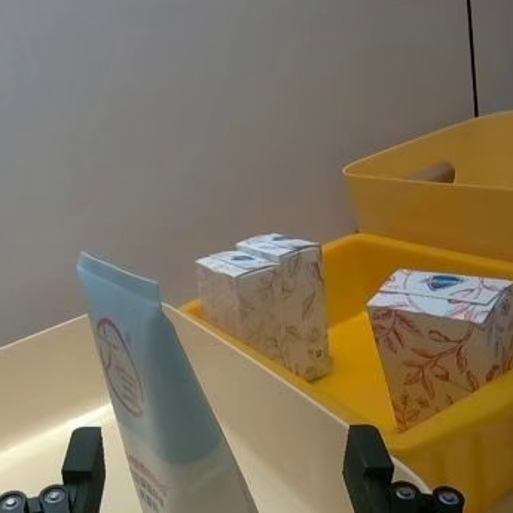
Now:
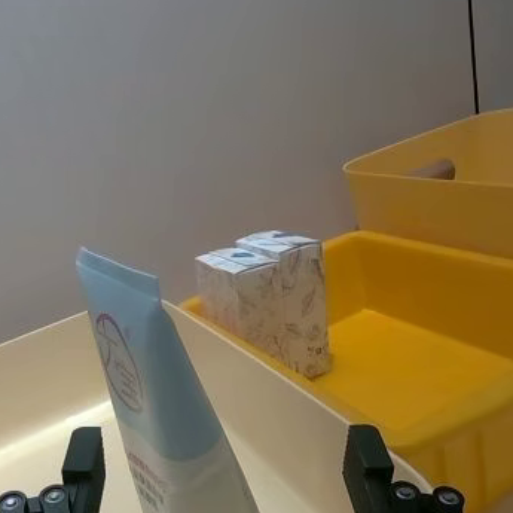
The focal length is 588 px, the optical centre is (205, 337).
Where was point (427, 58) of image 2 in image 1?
[426, 61]
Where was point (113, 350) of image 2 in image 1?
[114, 353]
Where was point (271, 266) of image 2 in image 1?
[271, 270]
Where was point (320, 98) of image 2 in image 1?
[319, 102]
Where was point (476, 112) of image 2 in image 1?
[475, 115]
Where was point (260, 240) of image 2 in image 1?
[260, 243]
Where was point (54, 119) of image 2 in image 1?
[54, 123]
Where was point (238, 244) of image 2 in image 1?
[238, 247]
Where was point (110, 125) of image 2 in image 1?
[111, 129]
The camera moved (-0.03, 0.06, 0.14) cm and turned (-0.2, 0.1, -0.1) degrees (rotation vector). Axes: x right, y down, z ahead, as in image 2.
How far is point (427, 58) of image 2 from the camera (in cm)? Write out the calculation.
Match in image 1: (426, 61)
Lens distortion: small
Corrected for the turn = (426, 61) rotated by (0.2, -0.1, 0.1) degrees = (426, 59)
Parallax in x = 426 - 427 = -1 px, too small to triangulate
Depth by eye: about 53.1 cm
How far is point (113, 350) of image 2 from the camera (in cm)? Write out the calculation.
Match in image 1: (114, 353)
Lens distortion: small
Corrected for the turn = (114, 353) rotated by (0.2, -0.1, 0.1) degrees = (113, 351)
Parallax in y = 351 - 350 = 1 px, too small to triangulate
Depth by eye: about 20.8 cm
